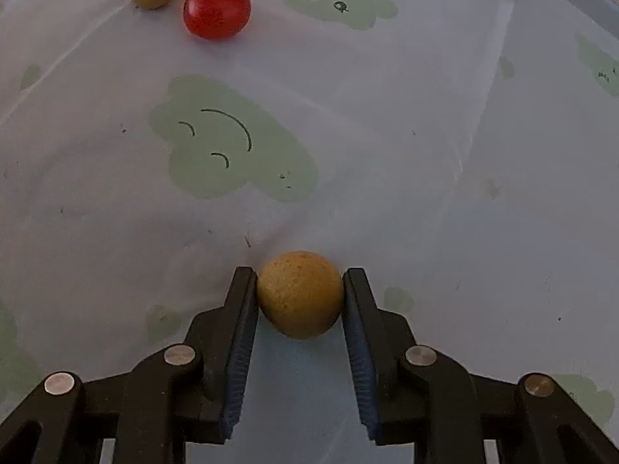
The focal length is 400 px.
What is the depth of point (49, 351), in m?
0.102
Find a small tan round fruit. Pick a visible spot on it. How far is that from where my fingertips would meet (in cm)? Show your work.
Where the fingertips would meet: pixel (302, 284), depth ≈ 12.9 cm
Small tan round fruit: pixel (298, 287), depth ≈ 10.4 cm
Forward = object depth - fingertip depth = 10.4 - 12.9 = -2.5 cm
Right of the fingertips ≈ -0.1 cm
Down from the fingertips ≈ -0.6 cm
Distance = √(forward² + right² + down²) = √((-2.5)² + (-0.1)² + (-0.6)²) = 2.6 cm
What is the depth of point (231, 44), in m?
0.162
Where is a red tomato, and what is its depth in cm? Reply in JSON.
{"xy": [218, 2], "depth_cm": 14.7}
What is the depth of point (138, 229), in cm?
12.5
